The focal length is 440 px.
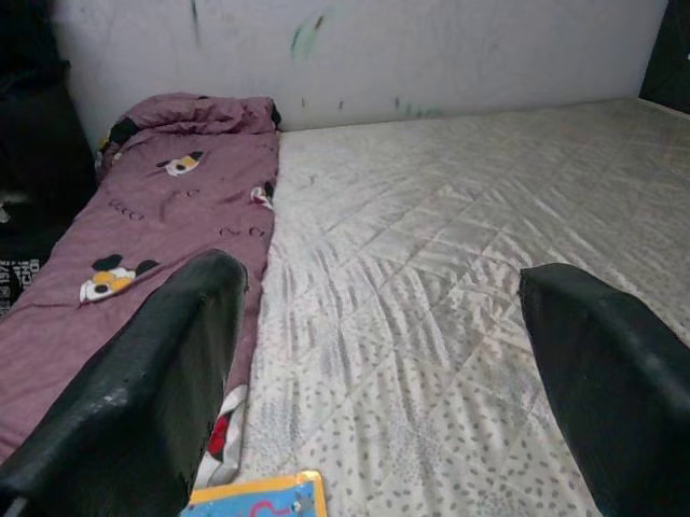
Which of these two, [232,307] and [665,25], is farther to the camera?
[665,25]

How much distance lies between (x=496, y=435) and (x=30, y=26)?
3.989 ft

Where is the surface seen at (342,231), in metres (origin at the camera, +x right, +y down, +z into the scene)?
(-0.006, -0.050, 0.896)

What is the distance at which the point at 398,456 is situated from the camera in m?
0.494

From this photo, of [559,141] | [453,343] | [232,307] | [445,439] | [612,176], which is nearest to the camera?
[232,307]

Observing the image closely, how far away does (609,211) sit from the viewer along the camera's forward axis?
90.4 cm

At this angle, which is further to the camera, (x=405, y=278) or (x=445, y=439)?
(x=405, y=278)

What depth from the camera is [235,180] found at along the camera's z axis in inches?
41.44

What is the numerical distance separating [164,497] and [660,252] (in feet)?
3.021

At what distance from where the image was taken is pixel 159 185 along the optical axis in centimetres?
106.4

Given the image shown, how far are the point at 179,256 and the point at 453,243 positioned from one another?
513 millimetres

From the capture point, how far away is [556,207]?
925 mm

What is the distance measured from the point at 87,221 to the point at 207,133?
481mm

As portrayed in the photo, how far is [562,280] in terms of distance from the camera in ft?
0.295

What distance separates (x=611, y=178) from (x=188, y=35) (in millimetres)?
1193

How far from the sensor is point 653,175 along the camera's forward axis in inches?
41.15

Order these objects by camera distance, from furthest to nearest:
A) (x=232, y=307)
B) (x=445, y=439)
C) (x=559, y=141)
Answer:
1. (x=559, y=141)
2. (x=445, y=439)
3. (x=232, y=307)

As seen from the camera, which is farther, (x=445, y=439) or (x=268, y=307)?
(x=268, y=307)

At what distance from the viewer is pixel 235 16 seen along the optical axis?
4.124ft

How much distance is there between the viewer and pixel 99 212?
969 millimetres

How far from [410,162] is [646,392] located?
3.765 ft

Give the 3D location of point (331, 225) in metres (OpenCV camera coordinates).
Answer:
(-0.028, -0.062, 0.914)

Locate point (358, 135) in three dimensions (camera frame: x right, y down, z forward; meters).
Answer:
(0.041, -0.372, 1.360)
